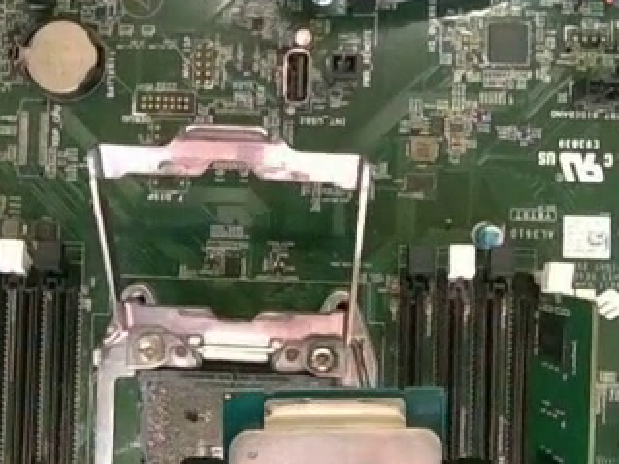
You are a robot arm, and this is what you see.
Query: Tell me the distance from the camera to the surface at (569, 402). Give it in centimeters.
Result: ~18.6 cm.
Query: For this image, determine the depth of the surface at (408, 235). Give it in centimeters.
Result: ~21.2 cm.
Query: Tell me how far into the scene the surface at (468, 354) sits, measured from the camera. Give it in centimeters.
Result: ~20.9 cm.
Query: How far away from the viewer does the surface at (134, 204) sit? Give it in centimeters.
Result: ~21.2 cm.
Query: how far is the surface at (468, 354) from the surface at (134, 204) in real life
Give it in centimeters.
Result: ~9.9 cm.
